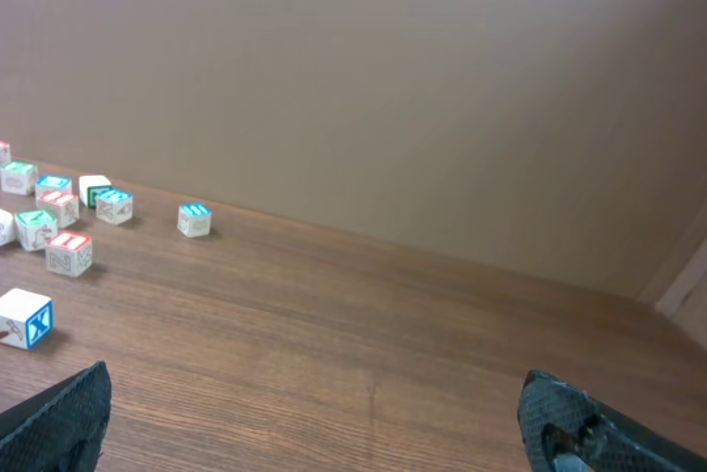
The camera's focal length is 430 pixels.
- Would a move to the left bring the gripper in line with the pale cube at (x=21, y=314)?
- Yes
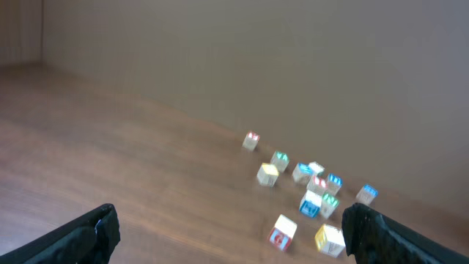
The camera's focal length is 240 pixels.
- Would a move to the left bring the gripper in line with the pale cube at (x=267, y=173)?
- No
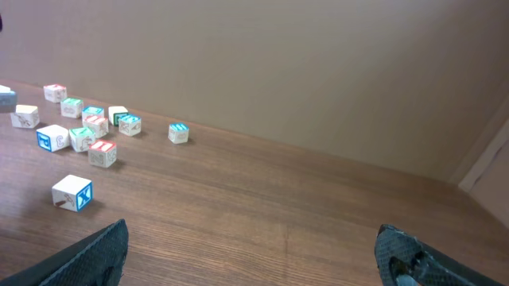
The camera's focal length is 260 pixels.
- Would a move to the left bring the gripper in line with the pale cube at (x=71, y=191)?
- Yes
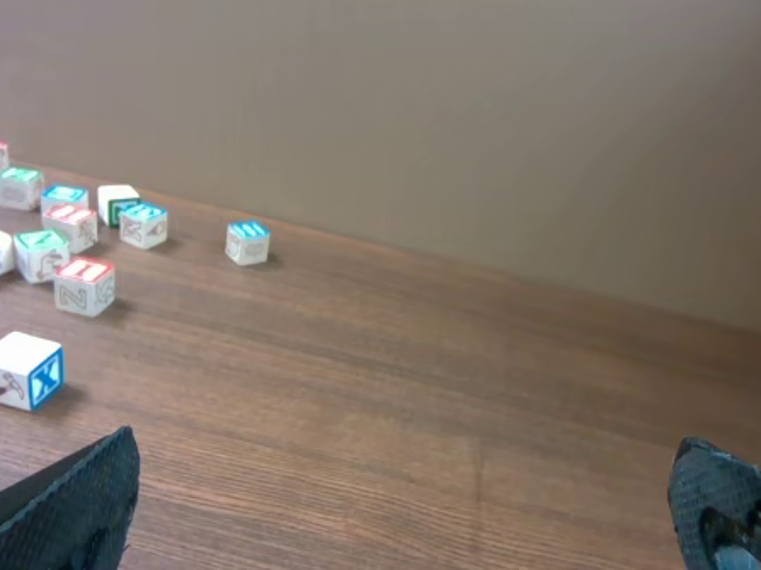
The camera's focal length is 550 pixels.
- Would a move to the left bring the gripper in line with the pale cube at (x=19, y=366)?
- Yes
